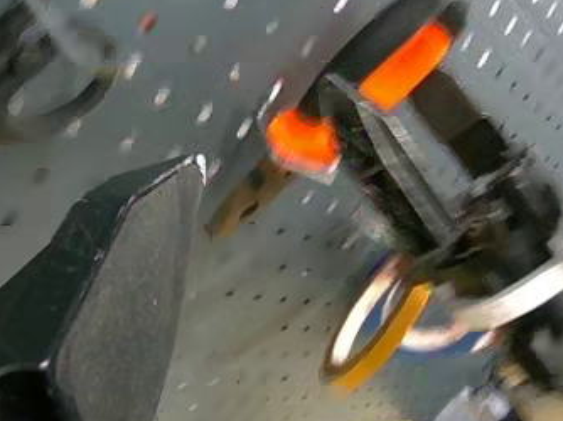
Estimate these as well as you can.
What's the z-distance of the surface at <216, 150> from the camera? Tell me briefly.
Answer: 30.1 cm or so.
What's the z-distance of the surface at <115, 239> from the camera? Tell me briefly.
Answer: 7.8 cm or so.
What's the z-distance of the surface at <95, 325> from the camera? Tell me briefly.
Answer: 7.3 cm or so.
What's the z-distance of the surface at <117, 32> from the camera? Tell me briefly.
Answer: 23.4 cm or so.
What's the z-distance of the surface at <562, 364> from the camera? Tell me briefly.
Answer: 27.5 cm or so.
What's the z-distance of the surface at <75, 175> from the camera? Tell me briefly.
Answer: 26.6 cm or so.
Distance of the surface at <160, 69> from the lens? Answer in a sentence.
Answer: I'd say 25.6 cm.
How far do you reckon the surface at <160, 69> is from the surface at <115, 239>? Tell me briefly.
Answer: Best guess: 18.8 cm.
